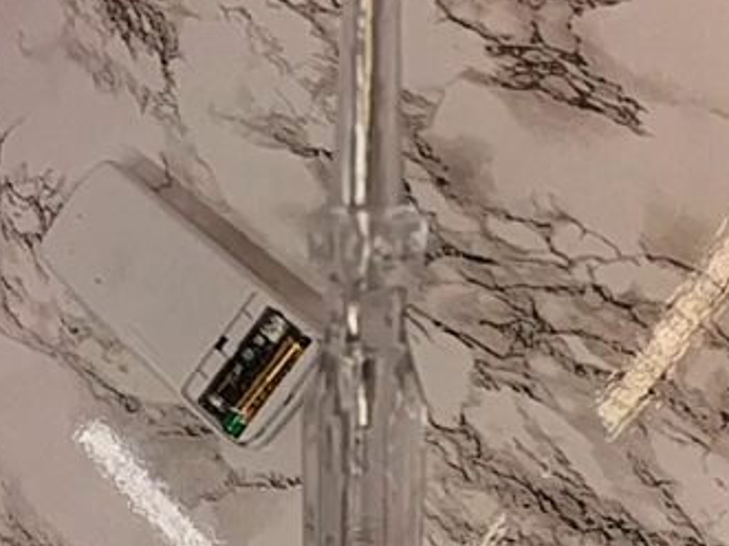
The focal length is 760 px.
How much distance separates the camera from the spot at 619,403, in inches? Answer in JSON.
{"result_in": 9.7}

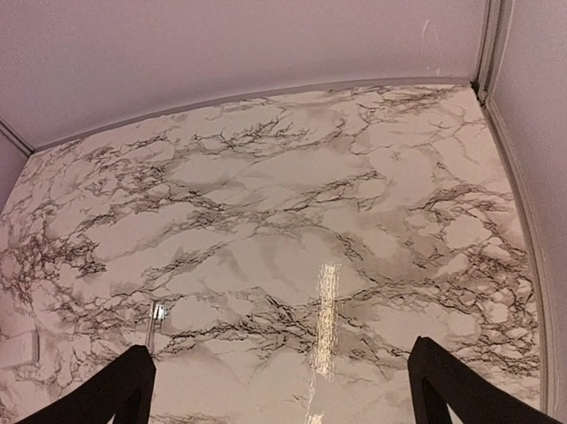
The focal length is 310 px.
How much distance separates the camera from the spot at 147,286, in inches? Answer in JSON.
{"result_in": 14.5}

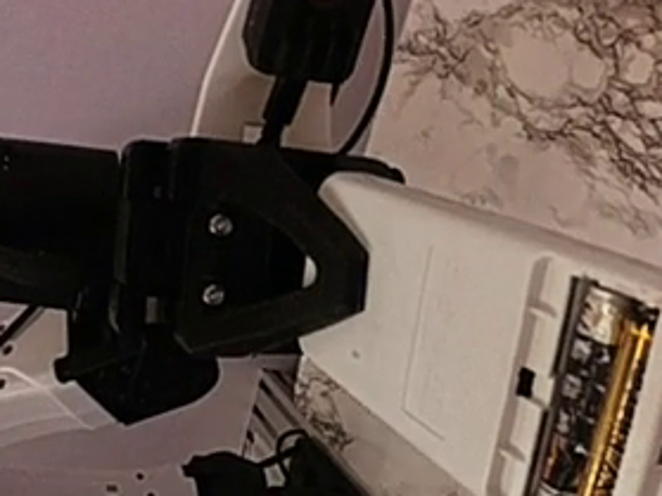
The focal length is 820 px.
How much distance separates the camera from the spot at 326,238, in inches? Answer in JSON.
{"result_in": 8.1}

